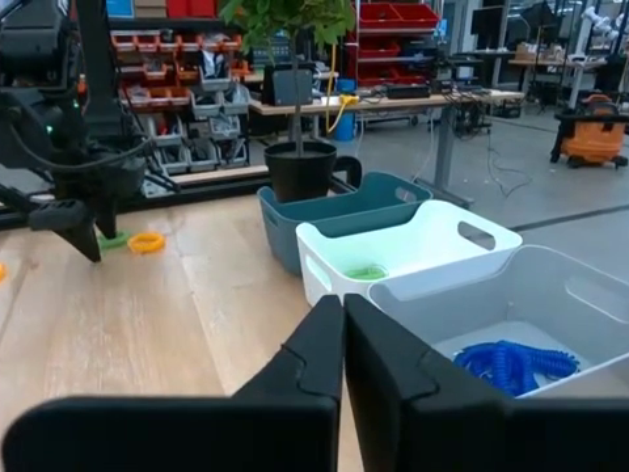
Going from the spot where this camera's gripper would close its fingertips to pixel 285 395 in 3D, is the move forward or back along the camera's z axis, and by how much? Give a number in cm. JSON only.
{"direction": "back", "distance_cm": 5.1}

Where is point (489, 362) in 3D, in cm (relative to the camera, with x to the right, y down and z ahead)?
(13.5, 9.8, 33.3)

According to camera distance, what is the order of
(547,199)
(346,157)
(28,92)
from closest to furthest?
1. (28,92)
2. (346,157)
3. (547,199)

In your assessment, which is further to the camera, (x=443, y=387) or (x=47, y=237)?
(x=47, y=237)

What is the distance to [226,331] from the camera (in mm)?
410

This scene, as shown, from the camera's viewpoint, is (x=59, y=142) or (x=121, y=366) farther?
(x=59, y=142)

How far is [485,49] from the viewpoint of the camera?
207.68 inches

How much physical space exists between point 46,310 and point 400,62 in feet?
12.110

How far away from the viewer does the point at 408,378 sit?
0.064m

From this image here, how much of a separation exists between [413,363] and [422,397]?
1.0 centimetres

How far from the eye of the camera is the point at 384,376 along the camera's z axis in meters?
0.069

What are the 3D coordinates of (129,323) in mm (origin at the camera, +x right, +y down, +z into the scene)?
(-188, 88, 421)

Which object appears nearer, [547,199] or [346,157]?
[346,157]

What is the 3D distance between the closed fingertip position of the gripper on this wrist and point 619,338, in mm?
335

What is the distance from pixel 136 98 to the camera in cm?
213.7

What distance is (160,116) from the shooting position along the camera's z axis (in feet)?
7.379

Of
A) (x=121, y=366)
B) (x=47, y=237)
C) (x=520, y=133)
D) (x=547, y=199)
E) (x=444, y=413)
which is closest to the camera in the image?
(x=444, y=413)

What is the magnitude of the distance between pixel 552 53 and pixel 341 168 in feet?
18.279

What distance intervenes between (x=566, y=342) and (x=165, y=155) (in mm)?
2254

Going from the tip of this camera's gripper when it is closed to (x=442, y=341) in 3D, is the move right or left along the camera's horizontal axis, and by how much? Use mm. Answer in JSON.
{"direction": "right", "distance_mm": 110}

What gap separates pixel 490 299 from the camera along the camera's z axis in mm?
402

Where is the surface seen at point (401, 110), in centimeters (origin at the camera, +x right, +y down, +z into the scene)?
(51.4, -74.4, 254.8)

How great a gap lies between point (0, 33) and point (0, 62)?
34 mm

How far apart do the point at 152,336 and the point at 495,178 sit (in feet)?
11.571

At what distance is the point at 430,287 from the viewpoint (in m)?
0.365

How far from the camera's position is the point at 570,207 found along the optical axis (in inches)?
115.05

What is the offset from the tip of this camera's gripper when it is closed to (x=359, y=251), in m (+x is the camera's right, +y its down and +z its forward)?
(0.045, -0.002, 0.379)
